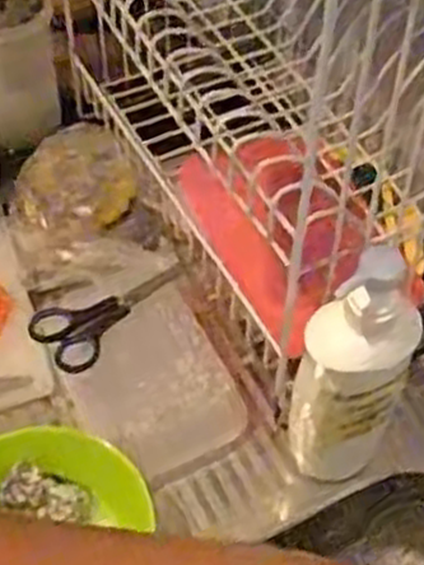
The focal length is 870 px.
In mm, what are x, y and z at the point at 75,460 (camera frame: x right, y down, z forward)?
(-98, 128, 665)

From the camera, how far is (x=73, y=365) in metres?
0.69

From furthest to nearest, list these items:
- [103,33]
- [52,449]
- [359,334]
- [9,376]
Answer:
[103,33] → [9,376] → [52,449] → [359,334]

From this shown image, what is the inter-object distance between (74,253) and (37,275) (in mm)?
37

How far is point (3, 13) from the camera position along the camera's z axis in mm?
829

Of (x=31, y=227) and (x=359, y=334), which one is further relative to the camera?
(x=31, y=227)

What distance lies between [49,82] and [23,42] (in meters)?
0.05

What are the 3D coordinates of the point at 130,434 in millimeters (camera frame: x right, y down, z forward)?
(-60, 112, 675)

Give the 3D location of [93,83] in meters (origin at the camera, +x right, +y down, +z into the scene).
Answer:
(-0.120, -0.202, 0.882)

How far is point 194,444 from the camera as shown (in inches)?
27.18

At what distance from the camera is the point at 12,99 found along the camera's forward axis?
870 millimetres

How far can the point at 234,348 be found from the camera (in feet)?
2.46

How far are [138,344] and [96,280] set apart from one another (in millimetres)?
70

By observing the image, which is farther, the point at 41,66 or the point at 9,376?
the point at 41,66

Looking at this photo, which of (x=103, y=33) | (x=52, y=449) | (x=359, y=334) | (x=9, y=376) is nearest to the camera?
(x=359, y=334)

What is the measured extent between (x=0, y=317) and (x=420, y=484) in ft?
1.23

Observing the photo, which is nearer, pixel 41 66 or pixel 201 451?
pixel 201 451

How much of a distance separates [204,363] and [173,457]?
0.07 meters

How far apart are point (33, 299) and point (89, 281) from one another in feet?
0.17

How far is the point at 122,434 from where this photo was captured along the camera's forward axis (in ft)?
2.21

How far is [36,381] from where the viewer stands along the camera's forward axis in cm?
74.0

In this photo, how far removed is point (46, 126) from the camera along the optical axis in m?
0.89

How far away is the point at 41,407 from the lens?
0.74m
